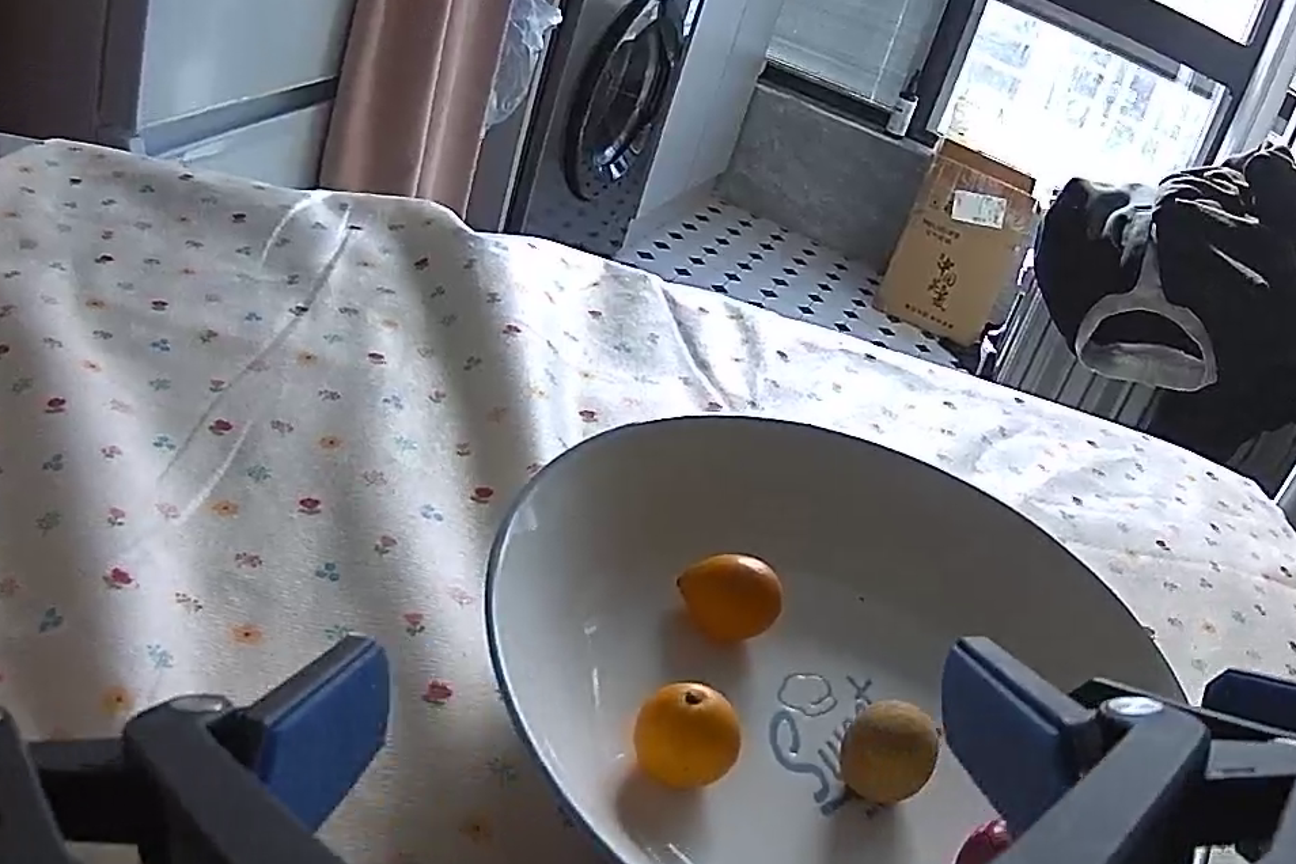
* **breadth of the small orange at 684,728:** 2.6 cm.
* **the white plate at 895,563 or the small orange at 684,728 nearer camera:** The small orange.
